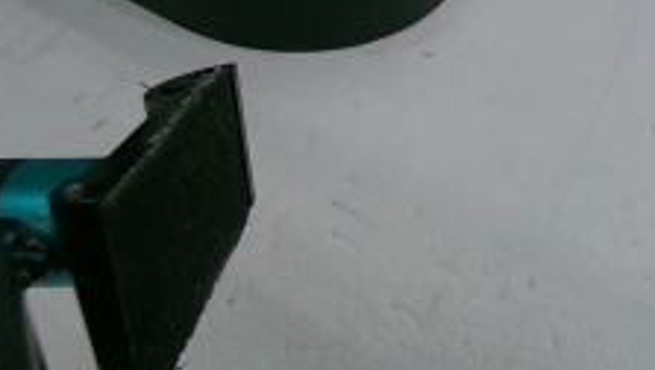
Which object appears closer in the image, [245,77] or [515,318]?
[515,318]

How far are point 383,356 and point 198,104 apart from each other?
0.108 m

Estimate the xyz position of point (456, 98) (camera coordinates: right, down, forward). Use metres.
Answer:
(0.048, -0.032, 0.233)

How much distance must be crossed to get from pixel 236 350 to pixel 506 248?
8.4cm

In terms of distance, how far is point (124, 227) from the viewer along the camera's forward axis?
7.6 cm

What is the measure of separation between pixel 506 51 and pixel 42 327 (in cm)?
18.2

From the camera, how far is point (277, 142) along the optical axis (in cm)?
22.2

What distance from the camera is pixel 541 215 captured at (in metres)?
0.202

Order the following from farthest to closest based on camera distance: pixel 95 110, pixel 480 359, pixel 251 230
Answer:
pixel 95 110 → pixel 251 230 → pixel 480 359

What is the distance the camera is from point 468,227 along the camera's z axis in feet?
0.658

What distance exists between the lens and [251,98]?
23.4cm

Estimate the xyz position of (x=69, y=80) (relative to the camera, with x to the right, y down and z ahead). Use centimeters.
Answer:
(-8.9, -3.7, 23.9)

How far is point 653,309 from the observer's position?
182 mm

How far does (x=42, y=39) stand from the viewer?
25.1cm

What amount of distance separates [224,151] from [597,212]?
0.478 ft

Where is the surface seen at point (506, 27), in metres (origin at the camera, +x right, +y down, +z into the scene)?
(0.074, -0.066, 0.255)

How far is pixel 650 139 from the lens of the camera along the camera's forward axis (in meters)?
0.220

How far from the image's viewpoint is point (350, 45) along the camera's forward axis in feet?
0.809

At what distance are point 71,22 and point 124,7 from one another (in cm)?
2.0

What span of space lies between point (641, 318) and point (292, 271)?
0.342 feet

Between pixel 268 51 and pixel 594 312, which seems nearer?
pixel 594 312

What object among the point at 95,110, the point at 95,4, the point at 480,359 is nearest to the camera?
the point at 480,359

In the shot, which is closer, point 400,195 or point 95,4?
point 400,195
